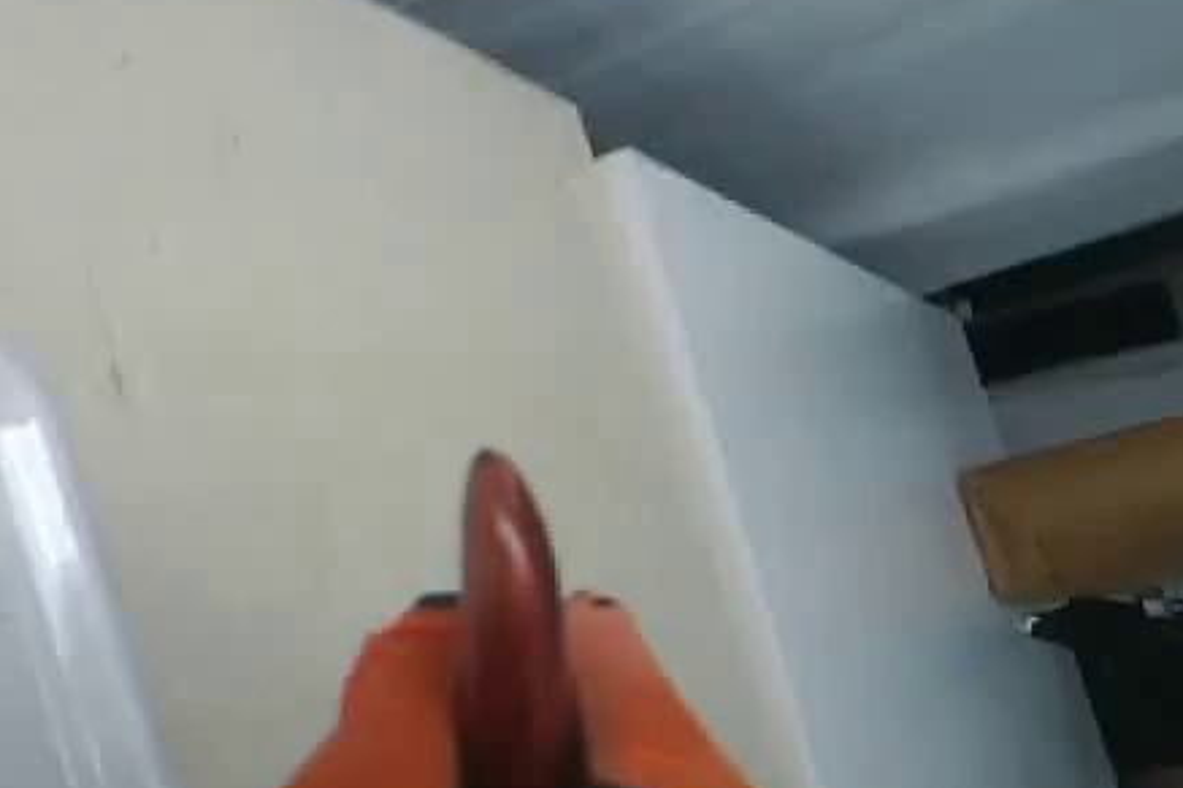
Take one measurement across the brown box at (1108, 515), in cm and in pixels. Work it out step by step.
Physical size ~ 16.3 cm
Opposite edges: (1090, 440), (1128, 592)
Size in pixels = sqrt((1128 - 1090)**2 + (592 - 440)**2) = 157 px
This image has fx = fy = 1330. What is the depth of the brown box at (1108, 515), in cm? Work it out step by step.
Distance = focal length * physical size / size in pixels = 1330 * 16.3 / 157 = 138.1 cm
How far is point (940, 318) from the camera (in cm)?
179.6
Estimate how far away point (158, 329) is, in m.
0.364
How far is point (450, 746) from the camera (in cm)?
8.9
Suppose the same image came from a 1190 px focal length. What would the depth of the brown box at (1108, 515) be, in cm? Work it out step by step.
Distance = focal length * physical size / size in pixels = 1190 * 16.3 / 157 = 123.5 cm
